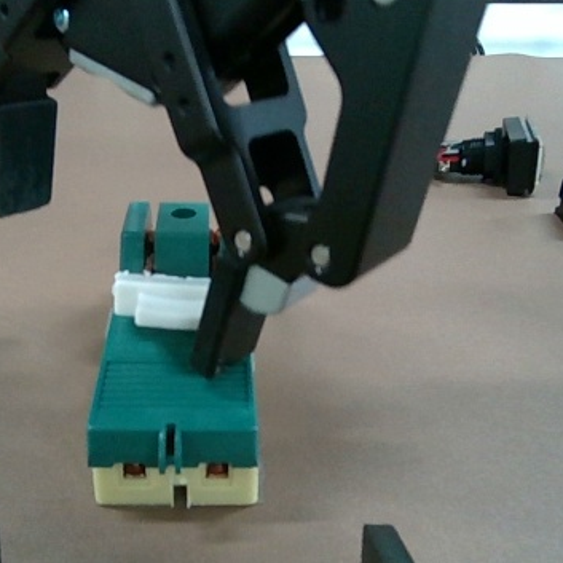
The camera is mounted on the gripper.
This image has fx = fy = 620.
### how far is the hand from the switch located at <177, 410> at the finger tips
4.2 cm

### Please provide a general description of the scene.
A black mechanical gripper reaches down over a green and cream electrical device with a white piece across it. The device rests on a plain brown surface. A black cylindrical component with a square head lies in the background on the right.

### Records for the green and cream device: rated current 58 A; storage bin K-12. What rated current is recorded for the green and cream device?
The recorded rated current is 58 A.

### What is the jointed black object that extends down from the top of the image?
A robotic gripper

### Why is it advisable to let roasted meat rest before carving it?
Resting allows the juices to redistribute, so that less liquid is lost when the meat is carved.

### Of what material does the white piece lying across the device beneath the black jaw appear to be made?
The white piece appears to be made of plastic.

